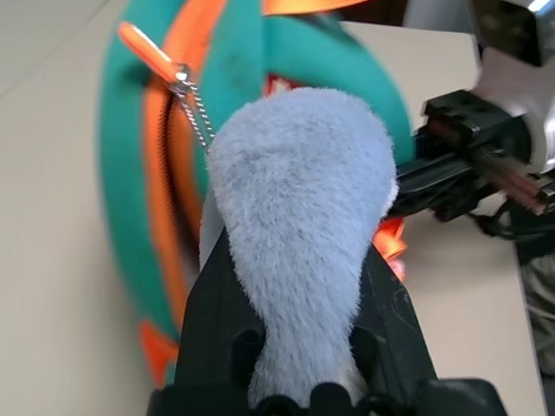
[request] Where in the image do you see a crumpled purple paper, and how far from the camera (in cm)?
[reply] not in view
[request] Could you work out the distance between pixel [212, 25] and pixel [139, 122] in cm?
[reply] about 5.8 cm
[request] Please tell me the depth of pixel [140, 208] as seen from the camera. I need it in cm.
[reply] about 20.1 cm
